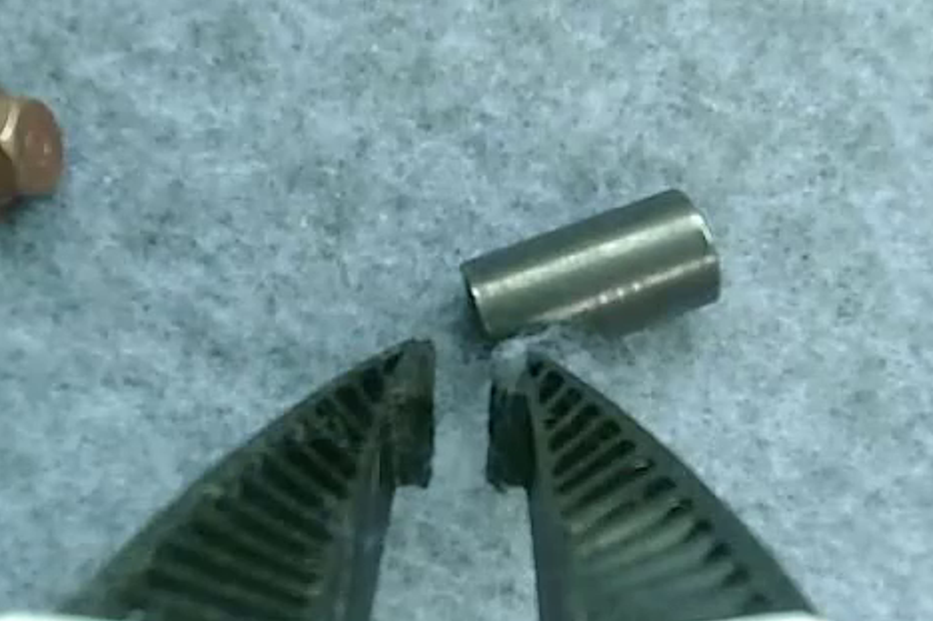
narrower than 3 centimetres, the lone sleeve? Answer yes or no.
Yes
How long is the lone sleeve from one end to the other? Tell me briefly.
The real-world length of the lone sleeve comes to approximately 3.5 centimetres.
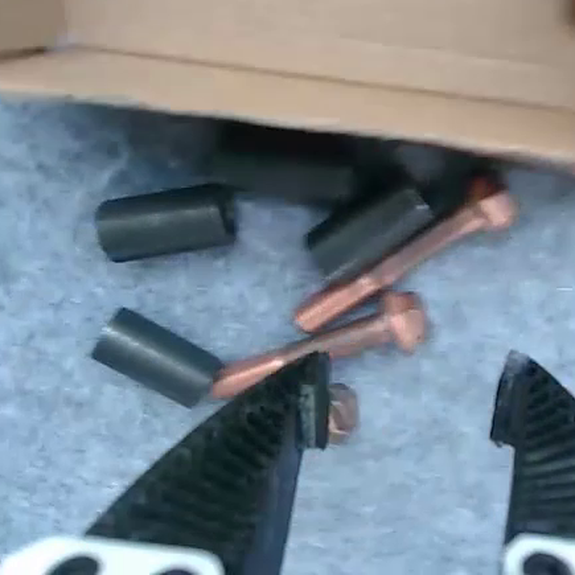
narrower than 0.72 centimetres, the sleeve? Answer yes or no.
No
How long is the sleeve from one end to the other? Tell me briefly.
The real-world length of the sleeve comes to approximately 3.5 centimetres.
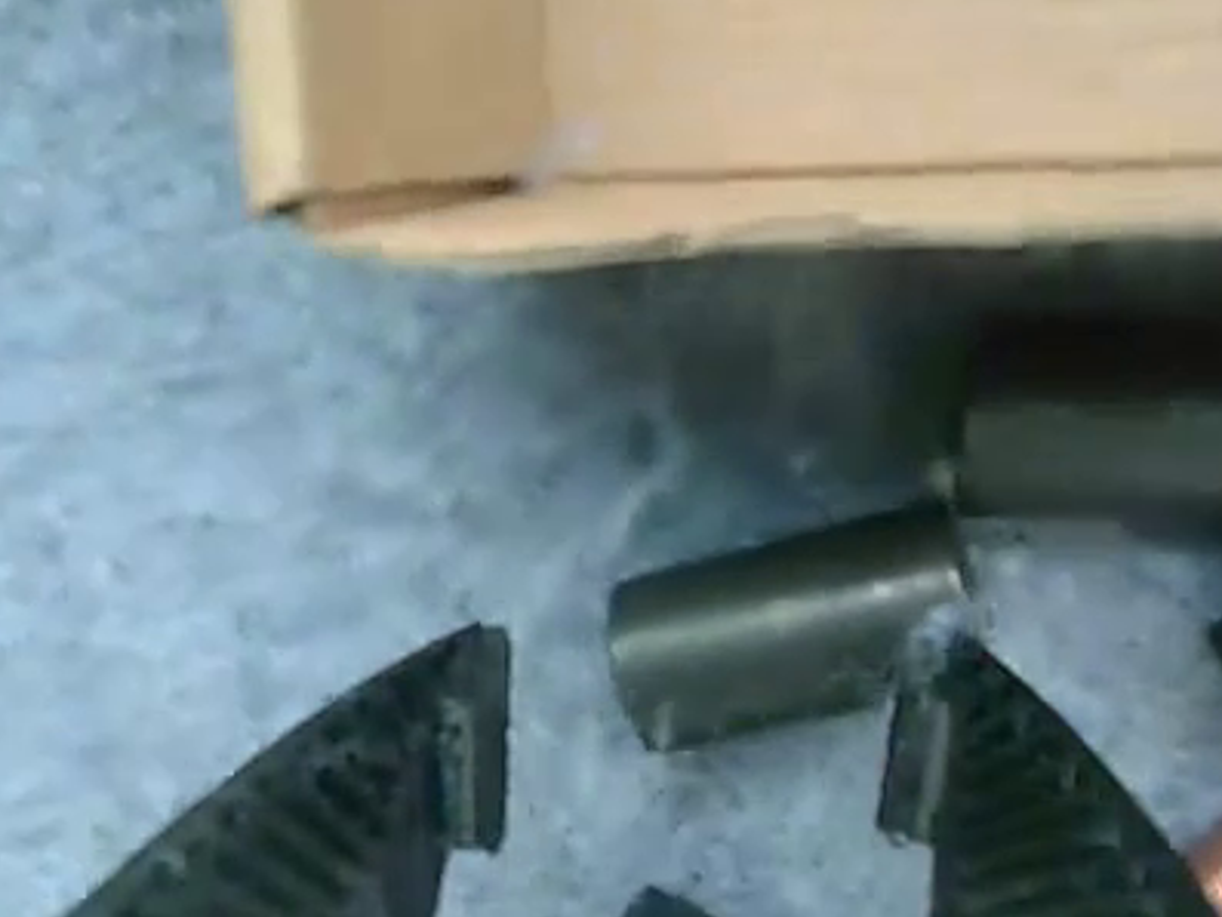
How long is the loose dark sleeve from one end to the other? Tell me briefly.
The real-world length of the loose dark sleeve comes to approximately 3.4 centimetres.
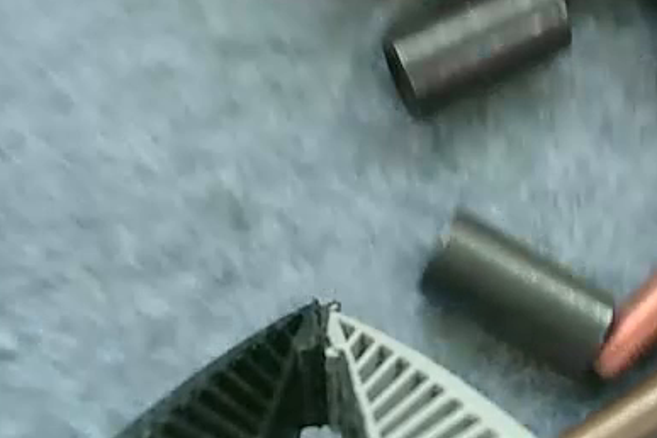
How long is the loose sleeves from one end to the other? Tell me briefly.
The real-world length of the loose sleeves comes to approximately 3.4 centimetres.
